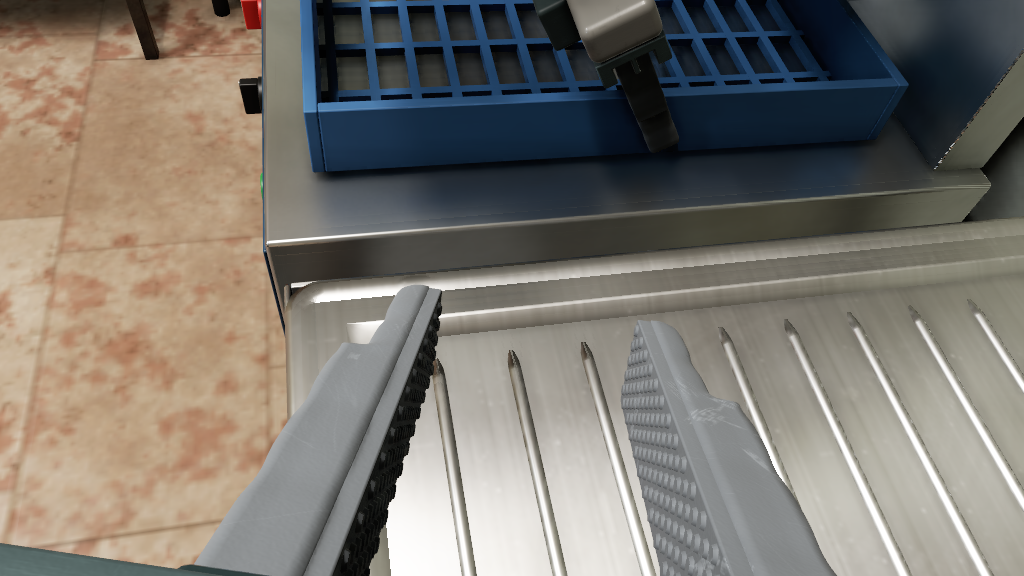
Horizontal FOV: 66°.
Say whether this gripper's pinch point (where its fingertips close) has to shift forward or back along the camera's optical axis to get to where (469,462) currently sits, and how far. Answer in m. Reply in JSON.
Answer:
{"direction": "forward", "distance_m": 0.216}

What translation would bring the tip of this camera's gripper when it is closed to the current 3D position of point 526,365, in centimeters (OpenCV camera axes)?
(0.3, 3.1, 25.6)

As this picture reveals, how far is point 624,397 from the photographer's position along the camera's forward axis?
205 millimetres

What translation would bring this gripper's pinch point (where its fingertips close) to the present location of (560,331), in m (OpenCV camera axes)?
(0.024, 0.011, 0.272)

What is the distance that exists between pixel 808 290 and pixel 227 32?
1.871 m

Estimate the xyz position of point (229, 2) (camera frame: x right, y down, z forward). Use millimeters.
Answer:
(-750, -758, 2078)

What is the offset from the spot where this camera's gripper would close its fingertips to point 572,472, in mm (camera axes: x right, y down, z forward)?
(27, 85, 218)

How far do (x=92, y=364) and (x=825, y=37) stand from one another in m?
1.311

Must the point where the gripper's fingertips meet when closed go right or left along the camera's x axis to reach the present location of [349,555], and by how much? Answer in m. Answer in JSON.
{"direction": "left", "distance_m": 0.026}

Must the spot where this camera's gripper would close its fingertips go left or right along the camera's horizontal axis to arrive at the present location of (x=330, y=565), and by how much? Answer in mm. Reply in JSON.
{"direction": "left", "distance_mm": 28}

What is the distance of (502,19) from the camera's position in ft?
2.461

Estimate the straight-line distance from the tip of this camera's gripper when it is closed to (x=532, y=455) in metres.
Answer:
0.232

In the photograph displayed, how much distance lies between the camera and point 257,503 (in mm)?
104

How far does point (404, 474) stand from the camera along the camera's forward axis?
0.416m

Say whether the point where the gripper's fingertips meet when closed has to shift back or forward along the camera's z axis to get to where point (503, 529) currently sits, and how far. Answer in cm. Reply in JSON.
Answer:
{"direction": "forward", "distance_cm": 19.6}

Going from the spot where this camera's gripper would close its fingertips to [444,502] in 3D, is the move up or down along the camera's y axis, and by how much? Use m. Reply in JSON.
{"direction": "down", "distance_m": 0.097}

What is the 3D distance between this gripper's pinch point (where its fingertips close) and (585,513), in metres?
0.233

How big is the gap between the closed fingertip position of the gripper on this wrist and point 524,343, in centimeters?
26.5

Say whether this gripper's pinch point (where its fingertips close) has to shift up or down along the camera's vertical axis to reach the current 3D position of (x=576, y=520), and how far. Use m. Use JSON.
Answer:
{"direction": "down", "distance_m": 0.107}

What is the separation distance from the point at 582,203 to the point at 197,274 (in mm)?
1159
